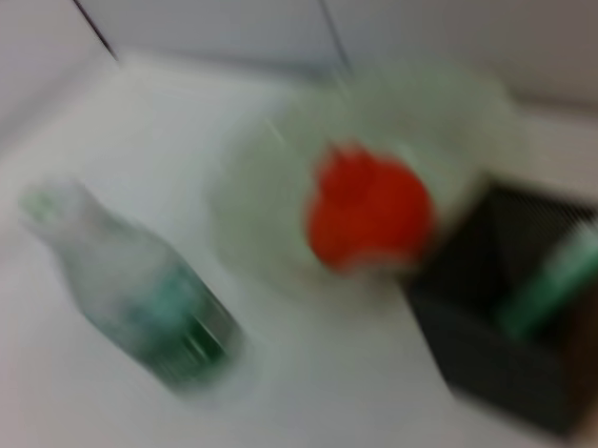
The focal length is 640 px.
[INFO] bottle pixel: x=139, y=292
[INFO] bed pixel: no bed in this image
